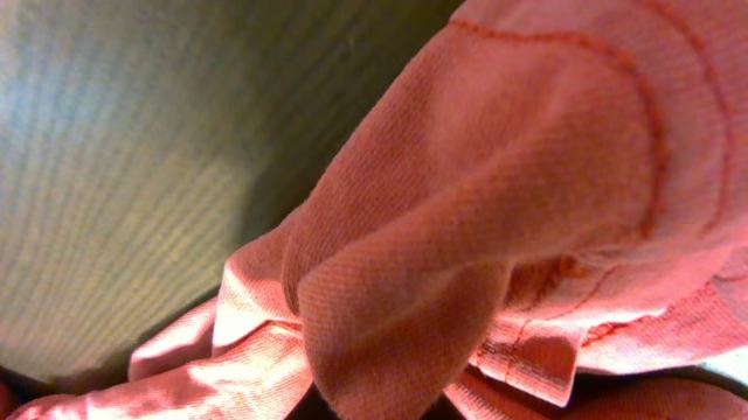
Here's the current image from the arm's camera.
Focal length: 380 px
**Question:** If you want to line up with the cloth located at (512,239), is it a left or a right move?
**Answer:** right

